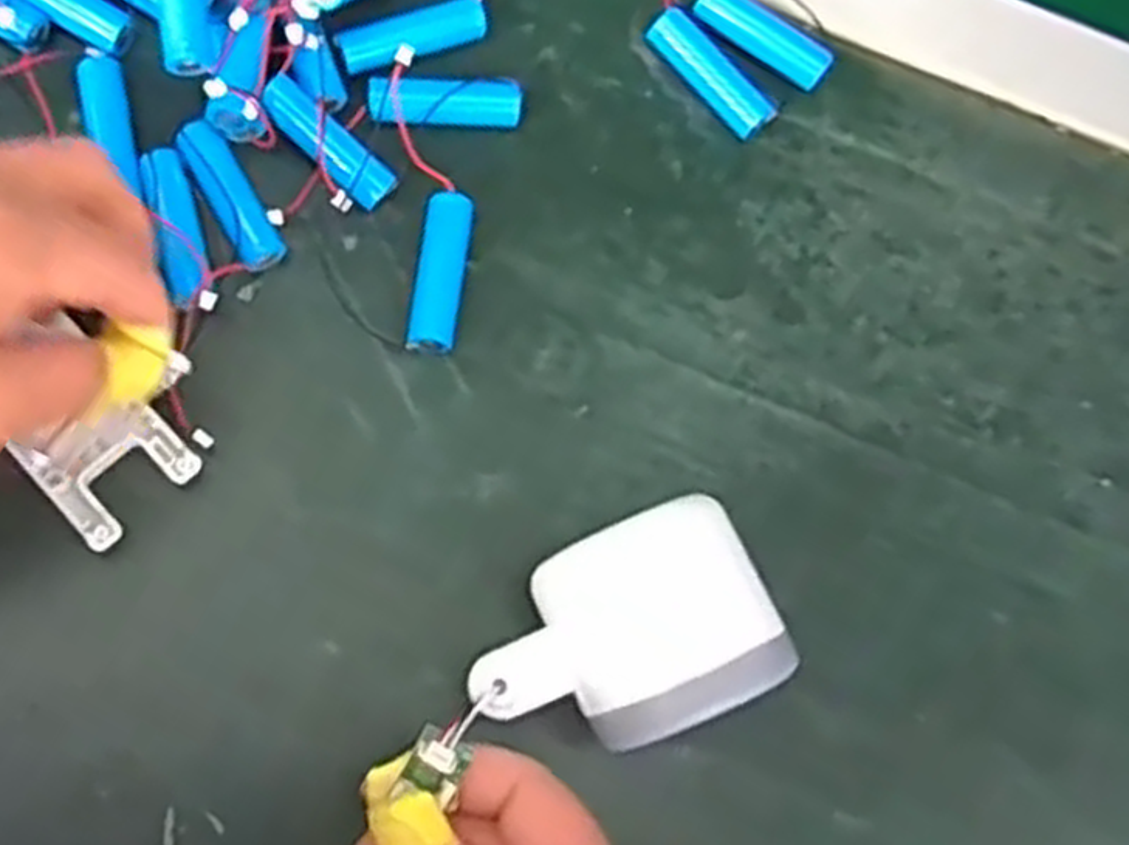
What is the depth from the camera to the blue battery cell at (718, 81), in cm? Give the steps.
Edge pixels: (655, 19), (761, 127)
True size across the line of sight ≈ 5.2 cm
Size in pixels = √((761 − 655)² + (127 − 19)²) = 151 px
Focal length ≈ 1170 px
Distance from the camera = focal length × true size ÷ size in pixels = 1170 × 5.2 ÷ 151 = 40.3 cm
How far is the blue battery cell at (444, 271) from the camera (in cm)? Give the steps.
Edge pixels: (453, 190), (428, 348)
True size across the line of sight ≈ 5.1 cm
Size in pixels = √((453 − 428)² + (348 − 190)²) = 160 px
Distance from the camera = focal length × true size ÷ size in pixels = 1170 × 5.1 ÷ 160 = 37.3 cm
